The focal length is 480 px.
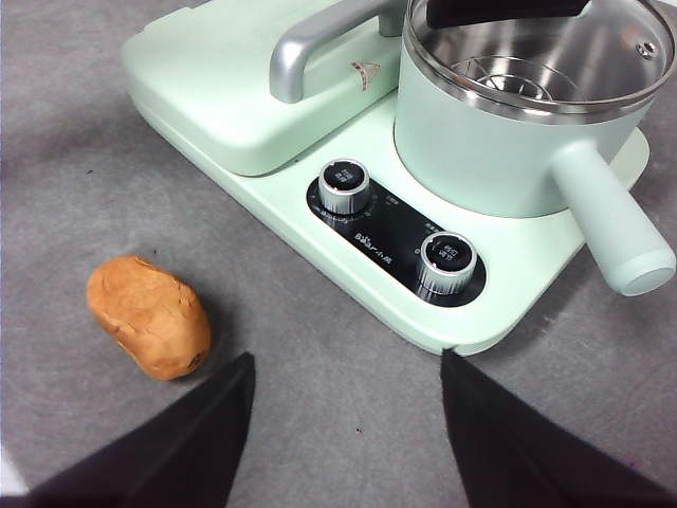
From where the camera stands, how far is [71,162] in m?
0.41

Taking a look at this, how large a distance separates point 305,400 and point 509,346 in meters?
0.14

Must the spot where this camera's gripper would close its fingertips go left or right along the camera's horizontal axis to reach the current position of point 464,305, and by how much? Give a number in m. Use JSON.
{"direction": "right", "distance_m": 0.067}

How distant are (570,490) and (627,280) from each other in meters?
0.19

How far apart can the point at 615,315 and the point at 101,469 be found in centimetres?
34.4

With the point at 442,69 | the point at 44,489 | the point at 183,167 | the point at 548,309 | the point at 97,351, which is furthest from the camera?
the point at 183,167

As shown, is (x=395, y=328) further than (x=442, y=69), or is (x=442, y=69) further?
(x=395, y=328)

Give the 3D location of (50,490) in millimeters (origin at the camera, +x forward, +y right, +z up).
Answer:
(68, -42, -34)

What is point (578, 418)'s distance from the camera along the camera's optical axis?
293mm

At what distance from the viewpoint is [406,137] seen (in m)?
0.32

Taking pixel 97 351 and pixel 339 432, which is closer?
pixel 339 432

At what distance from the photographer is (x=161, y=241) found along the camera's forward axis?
0.37 m

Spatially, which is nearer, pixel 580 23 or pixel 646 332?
pixel 580 23

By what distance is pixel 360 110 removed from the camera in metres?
0.36

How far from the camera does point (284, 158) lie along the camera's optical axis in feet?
1.08

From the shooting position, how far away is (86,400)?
0.975 feet

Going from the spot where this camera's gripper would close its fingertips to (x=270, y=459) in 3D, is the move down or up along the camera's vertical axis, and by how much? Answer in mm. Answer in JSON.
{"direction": "down", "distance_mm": 91}

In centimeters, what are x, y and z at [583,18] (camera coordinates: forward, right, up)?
(28.3, 14.0, 13.8)

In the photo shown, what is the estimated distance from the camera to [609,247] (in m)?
0.23

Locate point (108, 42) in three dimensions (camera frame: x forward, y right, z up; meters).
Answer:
(0.517, -0.257, 0.226)

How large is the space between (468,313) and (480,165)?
8.8 cm

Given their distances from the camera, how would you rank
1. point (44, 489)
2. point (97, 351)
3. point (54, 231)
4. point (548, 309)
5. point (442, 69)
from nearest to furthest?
point (44, 489)
point (442, 69)
point (97, 351)
point (548, 309)
point (54, 231)

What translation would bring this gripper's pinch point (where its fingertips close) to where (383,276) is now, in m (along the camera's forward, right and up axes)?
(0.163, 0.021, 0.015)

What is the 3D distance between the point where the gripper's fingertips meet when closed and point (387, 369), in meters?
0.19

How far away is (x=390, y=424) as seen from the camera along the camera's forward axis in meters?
0.29

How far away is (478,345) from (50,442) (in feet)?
0.84

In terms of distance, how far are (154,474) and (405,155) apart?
0.943 feet
